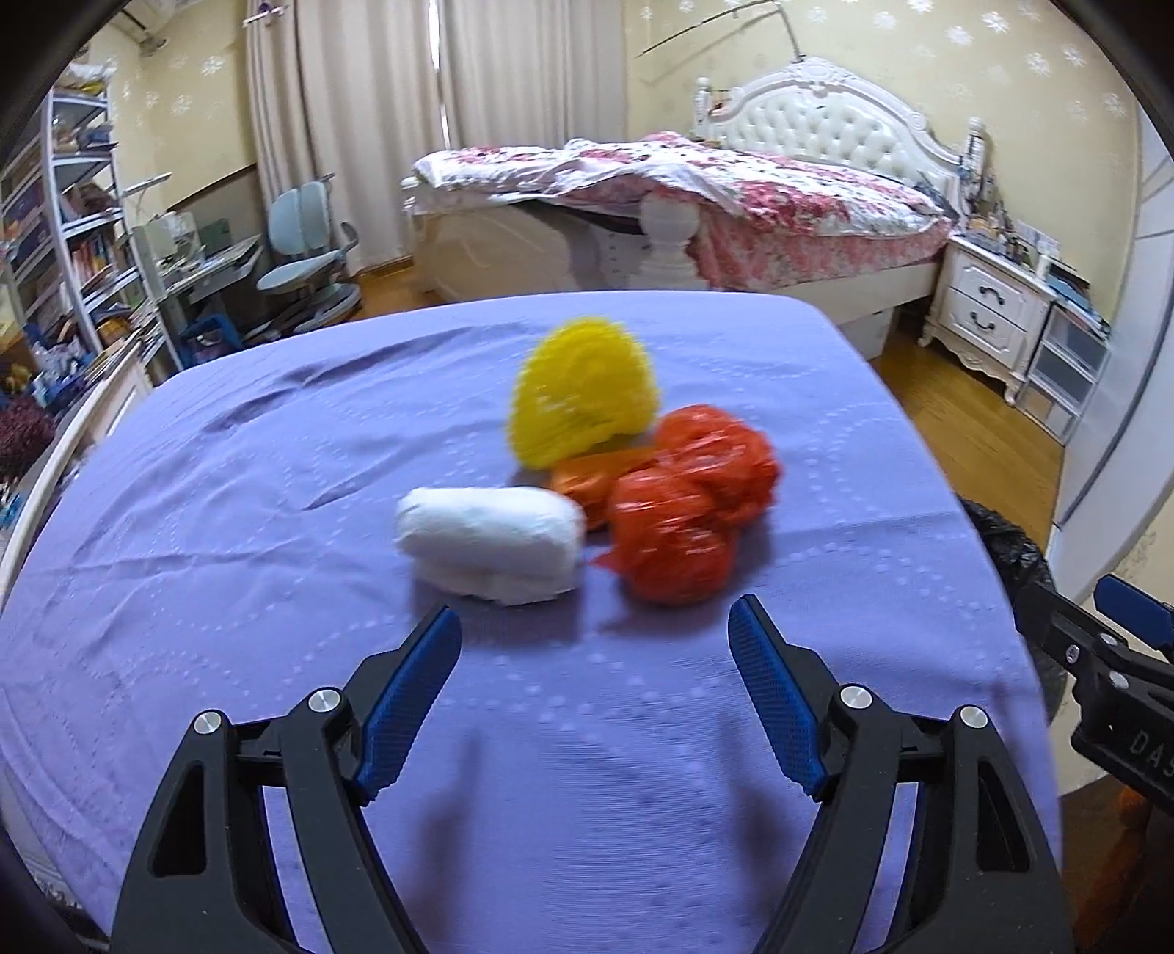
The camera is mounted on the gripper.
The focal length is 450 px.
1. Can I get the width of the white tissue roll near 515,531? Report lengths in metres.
around 0.026 metres
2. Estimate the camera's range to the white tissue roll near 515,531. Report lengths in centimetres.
around 13.7 centimetres
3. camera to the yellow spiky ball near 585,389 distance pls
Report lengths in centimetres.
around 16.8 centimetres
